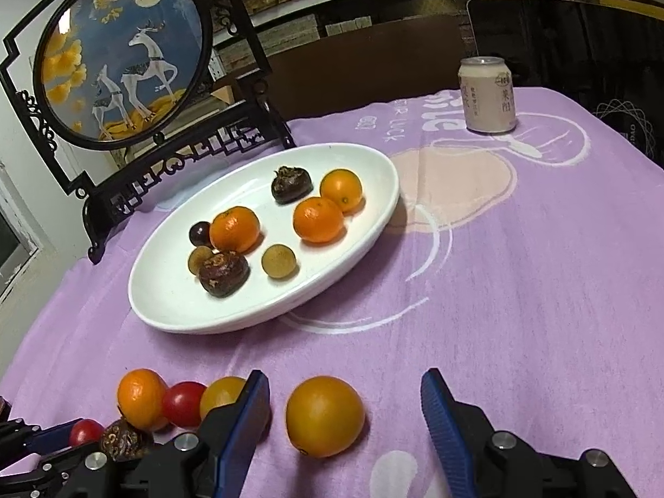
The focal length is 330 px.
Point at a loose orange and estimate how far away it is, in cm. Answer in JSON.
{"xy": [325, 415], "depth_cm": 13.3}
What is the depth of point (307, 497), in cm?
13.4
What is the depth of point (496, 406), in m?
0.136
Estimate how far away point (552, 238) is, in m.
0.194
